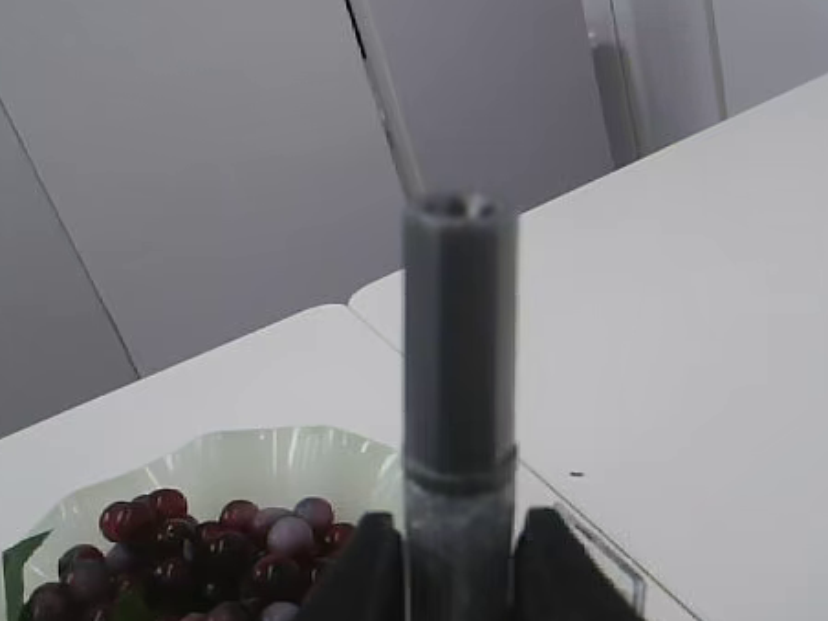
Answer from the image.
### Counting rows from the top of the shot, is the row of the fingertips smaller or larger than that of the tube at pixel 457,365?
Larger

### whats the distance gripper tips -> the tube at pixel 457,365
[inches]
About 1.3 in

